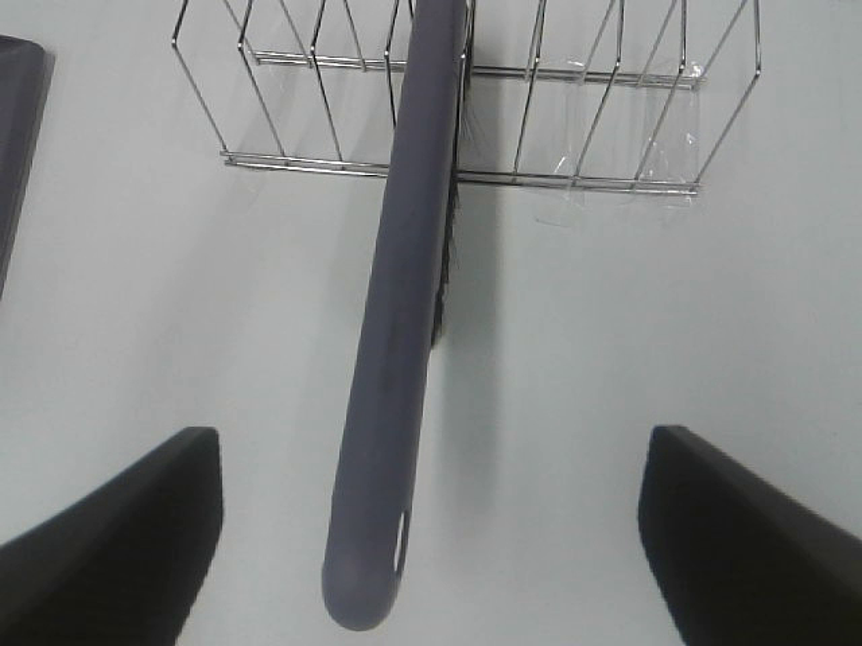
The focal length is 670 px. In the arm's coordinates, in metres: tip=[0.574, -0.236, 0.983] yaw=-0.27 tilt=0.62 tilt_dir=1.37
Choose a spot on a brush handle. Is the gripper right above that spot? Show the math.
Brush handle: at (375, 477)
Going straight down, the gripper lands at: (441, 476)
Offset right in the picture ~ -0.023 m
Offset up in the picture ~ 0.000 m
Picture right, in the arm's axes = (cos(yaw), sin(yaw)) = (cos(-0.27), sin(-0.27)) = (0.964, -0.267)
Picture up, in the arm's axes = (-sin(yaw), cos(yaw)) = (0.267, 0.964)
Move = offset right * picture right + offset up * picture up = -0.023 * (0.964, -0.267) + 0.000 * (0.267, 0.964) = (-0.022, 0.006) m
New position = tip + move = (0.574, -0.236) + (-0.022, 0.006) = (0.552, -0.230) m
Distance to move = sqrt((-0.022)**2 + 0.006**2) = 0.023 m
Lined up (within 0.02 m)? 0.023 >= 0.02, so no
